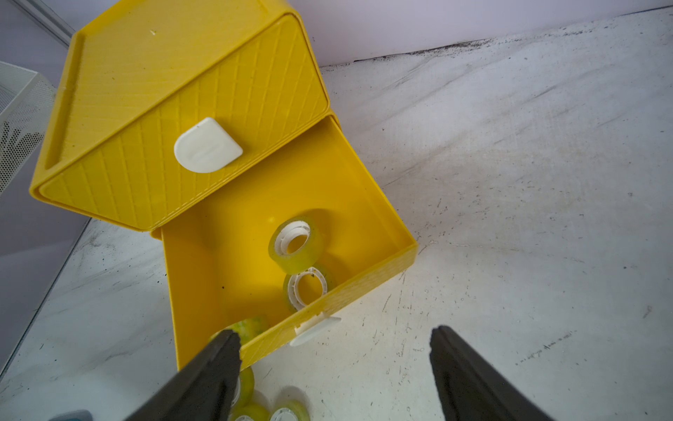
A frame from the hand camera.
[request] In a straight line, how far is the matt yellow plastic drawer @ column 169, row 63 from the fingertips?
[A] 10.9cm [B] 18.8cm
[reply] [B] 18.8cm
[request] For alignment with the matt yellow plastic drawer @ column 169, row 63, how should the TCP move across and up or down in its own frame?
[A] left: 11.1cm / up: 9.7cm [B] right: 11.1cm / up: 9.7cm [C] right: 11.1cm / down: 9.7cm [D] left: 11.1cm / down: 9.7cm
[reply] [A] left: 11.1cm / up: 9.7cm
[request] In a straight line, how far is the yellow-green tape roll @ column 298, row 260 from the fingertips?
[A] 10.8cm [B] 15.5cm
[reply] [A] 10.8cm
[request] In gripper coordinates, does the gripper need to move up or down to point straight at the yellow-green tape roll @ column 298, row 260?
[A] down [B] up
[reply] [A] down
